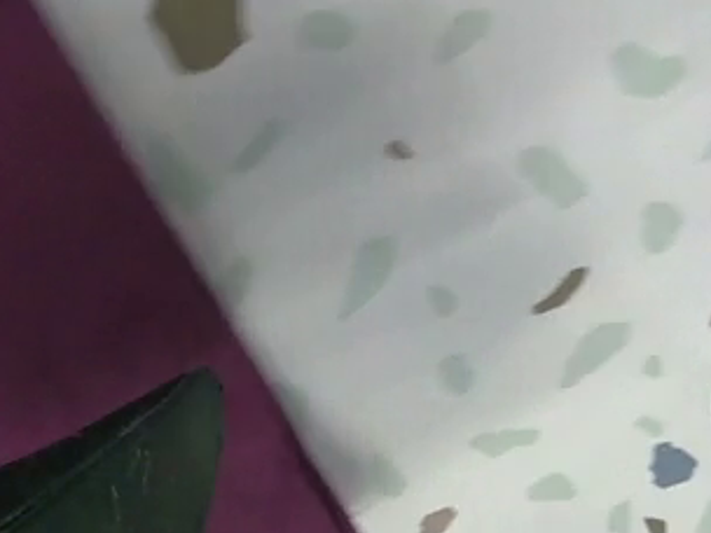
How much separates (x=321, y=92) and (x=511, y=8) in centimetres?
3.6

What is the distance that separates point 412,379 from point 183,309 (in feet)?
0.17

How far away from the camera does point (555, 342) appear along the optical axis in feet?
0.66

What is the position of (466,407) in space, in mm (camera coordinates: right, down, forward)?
(25, 31, 201)

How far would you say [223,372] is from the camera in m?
0.17

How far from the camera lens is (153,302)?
16.2 cm

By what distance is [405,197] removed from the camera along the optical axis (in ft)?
0.56

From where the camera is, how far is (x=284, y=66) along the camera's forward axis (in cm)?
15.0

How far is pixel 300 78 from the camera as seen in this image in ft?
0.50

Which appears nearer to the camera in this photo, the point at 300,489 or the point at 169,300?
the point at 169,300

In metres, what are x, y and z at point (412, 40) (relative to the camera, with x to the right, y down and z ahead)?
(0.010, -0.038, 0.155)

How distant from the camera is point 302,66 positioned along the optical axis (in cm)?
15.1

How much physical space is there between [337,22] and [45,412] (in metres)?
0.08

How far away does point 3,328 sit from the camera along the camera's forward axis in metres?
0.15

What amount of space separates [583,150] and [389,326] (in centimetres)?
5.2

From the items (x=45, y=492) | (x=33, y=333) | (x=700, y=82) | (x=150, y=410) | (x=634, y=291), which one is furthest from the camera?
(x=634, y=291)

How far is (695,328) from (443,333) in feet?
0.23

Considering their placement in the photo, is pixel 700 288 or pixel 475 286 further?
pixel 700 288

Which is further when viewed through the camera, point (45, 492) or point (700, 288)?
point (700, 288)

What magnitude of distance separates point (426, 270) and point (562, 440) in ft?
0.22

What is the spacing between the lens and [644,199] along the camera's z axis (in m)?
0.19

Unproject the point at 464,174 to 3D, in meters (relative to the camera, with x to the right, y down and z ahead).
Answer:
(0.021, -0.017, 0.171)

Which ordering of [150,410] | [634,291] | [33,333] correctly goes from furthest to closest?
[634,291]
[33,333]
[150,410]
